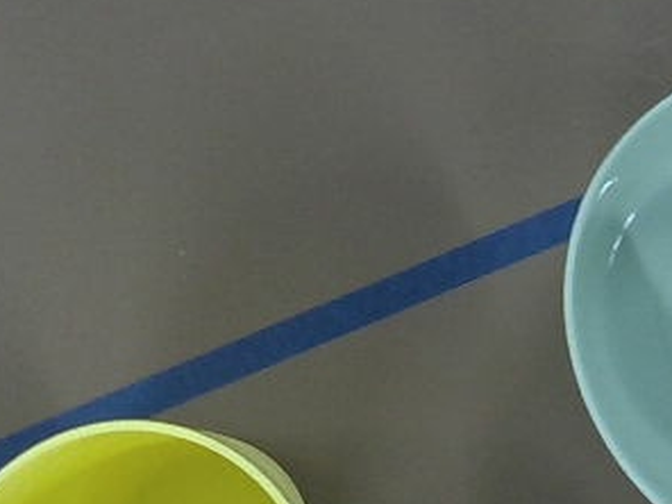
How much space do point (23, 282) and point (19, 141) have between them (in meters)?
0.039

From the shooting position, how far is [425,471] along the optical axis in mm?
280

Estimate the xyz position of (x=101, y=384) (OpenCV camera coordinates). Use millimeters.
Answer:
(-63, 35, 288)

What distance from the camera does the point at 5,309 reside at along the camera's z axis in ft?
0.955

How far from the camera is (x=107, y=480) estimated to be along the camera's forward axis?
276 mm

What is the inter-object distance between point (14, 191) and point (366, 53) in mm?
104

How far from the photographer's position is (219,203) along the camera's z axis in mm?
290

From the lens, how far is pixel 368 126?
0.289 metres

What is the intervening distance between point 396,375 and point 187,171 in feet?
0.261

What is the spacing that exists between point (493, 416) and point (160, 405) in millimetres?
88

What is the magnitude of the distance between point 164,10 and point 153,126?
0.033 m

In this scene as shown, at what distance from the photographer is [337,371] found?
0.930 ft

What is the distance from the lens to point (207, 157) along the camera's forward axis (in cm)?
29.1

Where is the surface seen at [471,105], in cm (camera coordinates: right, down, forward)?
(3.7, -4.0, 28.7)

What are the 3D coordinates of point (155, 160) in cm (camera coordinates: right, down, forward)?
(-5.0, -2.5, 29.2)

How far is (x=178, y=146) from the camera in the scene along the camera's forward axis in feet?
0.957

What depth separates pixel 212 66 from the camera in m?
0.293

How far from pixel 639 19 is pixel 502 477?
0.130m
